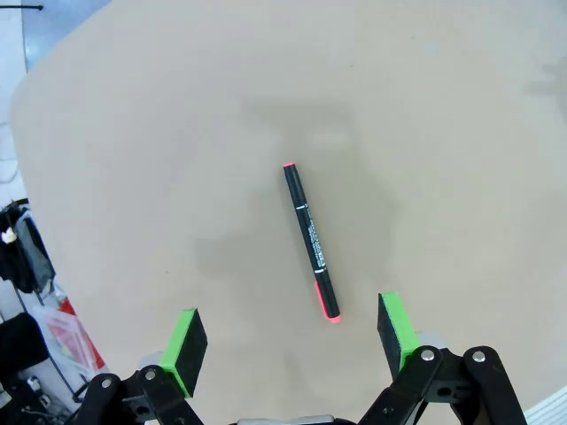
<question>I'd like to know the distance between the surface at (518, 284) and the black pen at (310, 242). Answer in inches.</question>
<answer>The estimated distance from the black pen at (310, 242) to the surface at (518, 284) is 8.2 inches.</answer>
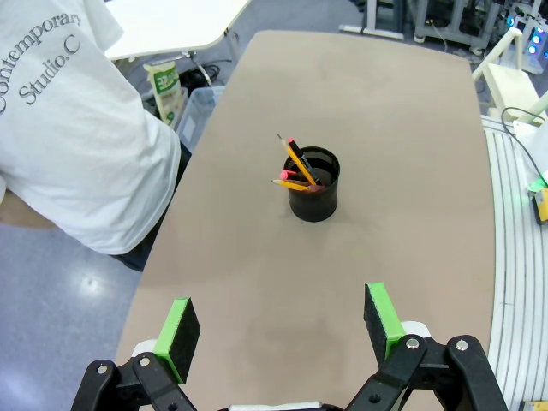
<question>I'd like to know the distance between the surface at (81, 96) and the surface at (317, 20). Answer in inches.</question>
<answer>The estimated distance from the surface at (317, 20) to the surface at (81, 96) is 99.8 inches.</answer>
